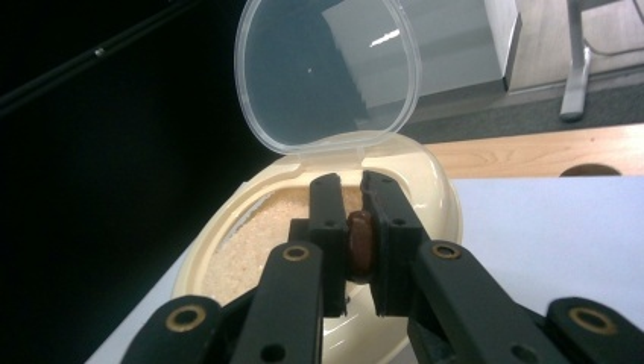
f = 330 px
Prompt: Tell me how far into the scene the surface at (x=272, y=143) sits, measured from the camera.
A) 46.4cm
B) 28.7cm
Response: B) 28.7cm

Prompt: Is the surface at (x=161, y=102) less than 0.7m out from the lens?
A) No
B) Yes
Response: A) No

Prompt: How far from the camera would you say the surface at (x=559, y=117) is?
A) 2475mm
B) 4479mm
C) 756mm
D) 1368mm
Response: D) 1368mm

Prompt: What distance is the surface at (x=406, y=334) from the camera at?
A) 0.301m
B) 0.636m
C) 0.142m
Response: C) 0.142m

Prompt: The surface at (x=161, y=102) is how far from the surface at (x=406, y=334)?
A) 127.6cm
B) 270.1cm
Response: A) 127.6cm

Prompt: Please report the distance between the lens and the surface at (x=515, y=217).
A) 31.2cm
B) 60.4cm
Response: A) 31.2cm

